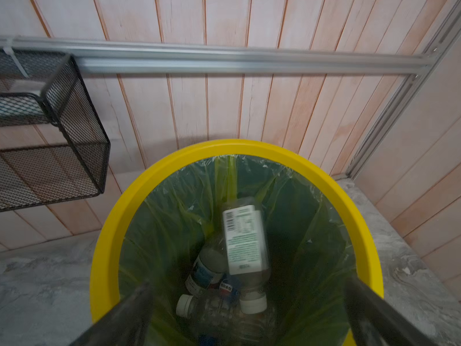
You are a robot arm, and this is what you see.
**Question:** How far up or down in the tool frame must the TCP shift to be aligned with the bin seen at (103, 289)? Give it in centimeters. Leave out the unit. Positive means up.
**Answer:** -5.1

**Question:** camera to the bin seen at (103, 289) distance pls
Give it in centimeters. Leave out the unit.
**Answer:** 15.0

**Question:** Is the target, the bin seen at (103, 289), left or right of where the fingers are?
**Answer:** left

